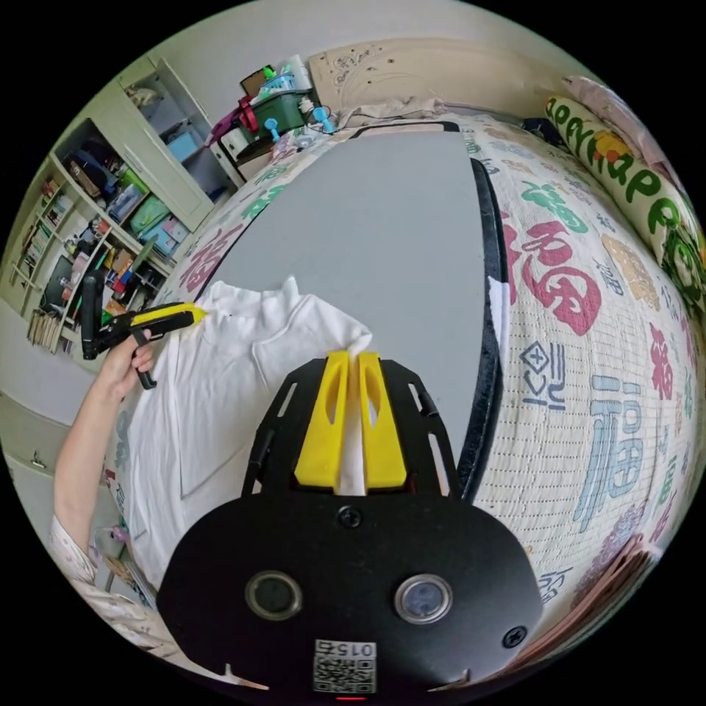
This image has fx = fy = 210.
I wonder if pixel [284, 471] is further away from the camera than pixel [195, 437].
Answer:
no
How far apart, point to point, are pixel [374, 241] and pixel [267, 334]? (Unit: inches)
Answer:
7.0 inches
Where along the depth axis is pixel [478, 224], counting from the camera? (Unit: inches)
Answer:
8.5 inches
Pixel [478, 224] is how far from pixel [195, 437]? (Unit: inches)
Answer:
18.4 inches
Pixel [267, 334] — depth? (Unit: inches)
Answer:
8.8 inches
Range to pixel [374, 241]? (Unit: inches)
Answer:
9.7 inches
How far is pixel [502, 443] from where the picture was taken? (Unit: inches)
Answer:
5.6 inches
